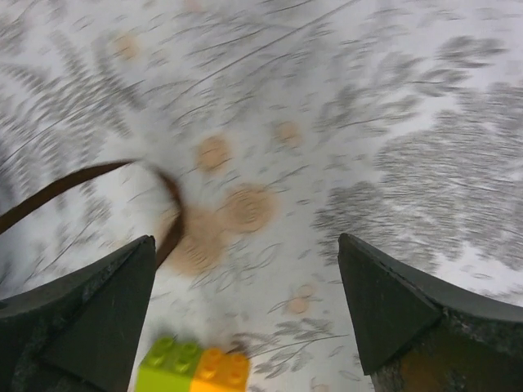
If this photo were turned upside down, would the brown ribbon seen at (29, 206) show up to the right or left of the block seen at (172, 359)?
right
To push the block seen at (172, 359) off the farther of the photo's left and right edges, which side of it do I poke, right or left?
left
